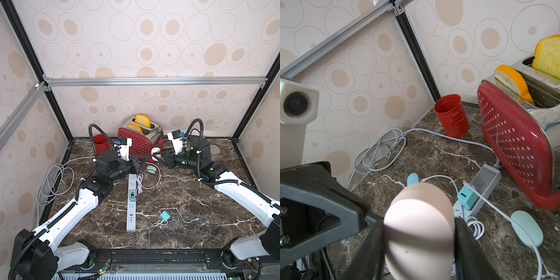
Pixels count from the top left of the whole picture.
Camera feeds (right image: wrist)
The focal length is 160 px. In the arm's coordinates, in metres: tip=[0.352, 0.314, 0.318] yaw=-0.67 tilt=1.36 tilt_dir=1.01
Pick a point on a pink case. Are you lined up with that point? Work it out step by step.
Pink case: at (419, 228)
Spot straight below the gripper: (420, 228)
Gap right in the picture: about 0.006 m
Gap up in the picture: about -0.006 m
Picture right, in the arm's axes = (cos(yaw), sin(yaw)) = (cos(-0.67), sin(-0.67)) = (0.784, -0.621)
Picture up, in the arm's axes = (-sin(yaw), cos(yaw)) = (0.621, 0.784)
Move = gap right * picture right + gap up * picture up = 0.006 * (0.784, -0.621) + (-0.006) * (0.621, 0.784) = (0.001, -0.008) m
Target = tip + move = (0.352, 0.314) + (0.001, -0.008) = (0.353, 0.306) m
Length of the move = sqrt(0.001^2 + (-0.008)^2) = 0.008 m
Lined up (within 0.02 m)? 0.008 < 0.02, so yes
